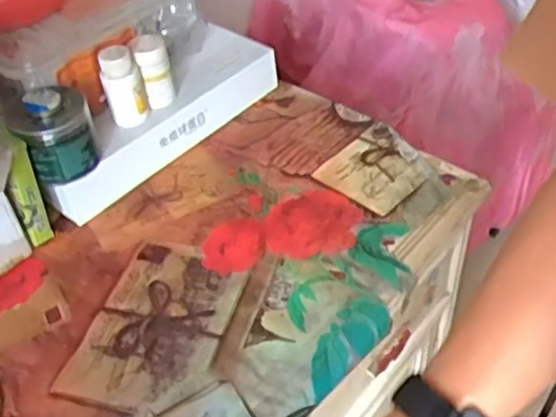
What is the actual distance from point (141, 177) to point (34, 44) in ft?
0.62

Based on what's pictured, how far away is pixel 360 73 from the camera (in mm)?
1197

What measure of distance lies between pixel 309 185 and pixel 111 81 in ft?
0.84

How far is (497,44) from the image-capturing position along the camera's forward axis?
3.958ft

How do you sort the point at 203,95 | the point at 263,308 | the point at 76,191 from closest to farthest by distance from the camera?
1. the point at 263,308
2. the point at 76,191
3. the point at 203,95

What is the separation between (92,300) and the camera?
0.71 meters

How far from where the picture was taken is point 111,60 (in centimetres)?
75.1

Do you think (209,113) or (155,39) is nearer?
(155,39)

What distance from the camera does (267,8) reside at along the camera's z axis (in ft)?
3.98

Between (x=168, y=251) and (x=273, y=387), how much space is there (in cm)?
20.5

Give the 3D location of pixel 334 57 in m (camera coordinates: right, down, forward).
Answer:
(0.102, -0.274, 1.208)

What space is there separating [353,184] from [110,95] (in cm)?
30.2

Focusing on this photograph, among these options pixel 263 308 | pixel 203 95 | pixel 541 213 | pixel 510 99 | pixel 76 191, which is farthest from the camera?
pixel 510 99

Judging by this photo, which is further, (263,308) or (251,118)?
(251,118)

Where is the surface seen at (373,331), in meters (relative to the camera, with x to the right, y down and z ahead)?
(0.095, 0.122, 0.658)

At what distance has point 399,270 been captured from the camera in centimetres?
69.3

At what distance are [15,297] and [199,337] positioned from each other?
0.21 m

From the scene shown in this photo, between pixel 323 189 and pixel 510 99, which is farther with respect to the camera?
pixel 510 99

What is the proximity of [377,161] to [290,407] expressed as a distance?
0.34 meters

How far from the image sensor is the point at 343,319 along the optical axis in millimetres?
658

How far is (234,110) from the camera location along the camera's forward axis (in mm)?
899

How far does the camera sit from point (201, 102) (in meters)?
0.84

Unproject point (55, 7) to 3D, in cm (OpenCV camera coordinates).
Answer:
(-24.6, -22.3, 75.0)
